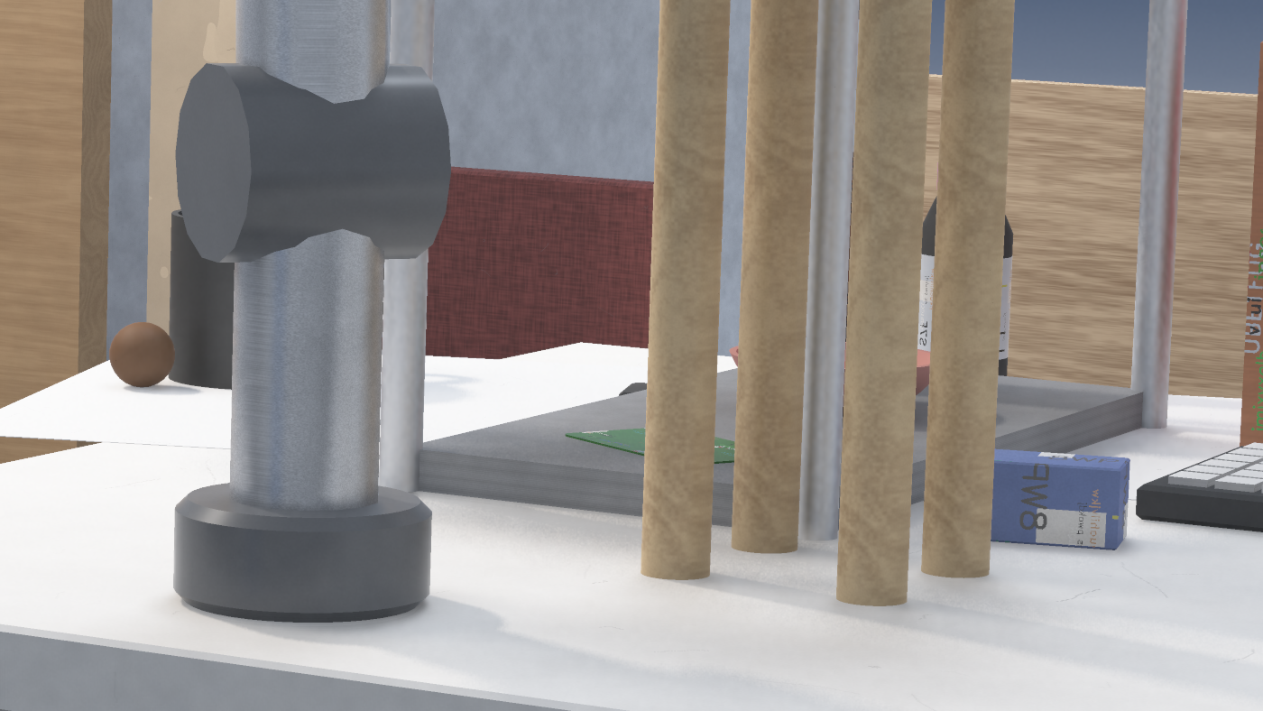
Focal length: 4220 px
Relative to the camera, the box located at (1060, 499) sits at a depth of 1.58 m.
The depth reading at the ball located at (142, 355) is 1.91 m.
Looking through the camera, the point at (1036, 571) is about 1.53 m away.
